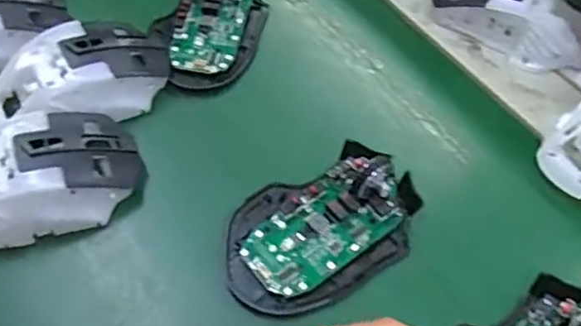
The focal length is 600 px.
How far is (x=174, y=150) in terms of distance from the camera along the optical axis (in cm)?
35.8

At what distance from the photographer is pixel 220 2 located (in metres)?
0.421

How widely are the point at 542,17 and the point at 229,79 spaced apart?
8.31 inches

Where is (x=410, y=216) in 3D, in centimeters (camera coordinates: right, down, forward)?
(6.7, 3.0, 33.9)

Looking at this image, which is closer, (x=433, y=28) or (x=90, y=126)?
(x=90, y=126)

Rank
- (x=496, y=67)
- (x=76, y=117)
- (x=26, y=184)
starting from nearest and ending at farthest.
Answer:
(x=26, y=184)
(x=76, y=117)
(x=496, y=67)

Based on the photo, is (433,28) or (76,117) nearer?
(76,117)

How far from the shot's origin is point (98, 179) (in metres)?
0.322

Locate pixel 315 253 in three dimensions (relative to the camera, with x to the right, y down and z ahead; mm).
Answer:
(13, 48, 318)

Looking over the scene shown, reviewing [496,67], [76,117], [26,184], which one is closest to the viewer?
[26,184]

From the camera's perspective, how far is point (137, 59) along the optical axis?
0.368 m

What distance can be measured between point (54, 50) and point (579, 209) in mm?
320

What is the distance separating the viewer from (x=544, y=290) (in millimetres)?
308

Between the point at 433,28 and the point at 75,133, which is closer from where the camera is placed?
the point at 75,133

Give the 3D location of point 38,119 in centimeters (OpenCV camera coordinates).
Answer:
(-13.9, -2.4, 32.5)

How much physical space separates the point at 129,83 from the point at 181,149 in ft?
0.164

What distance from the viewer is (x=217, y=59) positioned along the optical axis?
39.2cm

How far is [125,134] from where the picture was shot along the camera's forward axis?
349 millimetres

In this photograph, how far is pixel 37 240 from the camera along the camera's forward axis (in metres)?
0.318

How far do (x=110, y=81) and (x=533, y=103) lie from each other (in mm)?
269

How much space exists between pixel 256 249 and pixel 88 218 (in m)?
0.092

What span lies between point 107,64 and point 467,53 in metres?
0.243

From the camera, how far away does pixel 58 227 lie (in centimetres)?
31.8
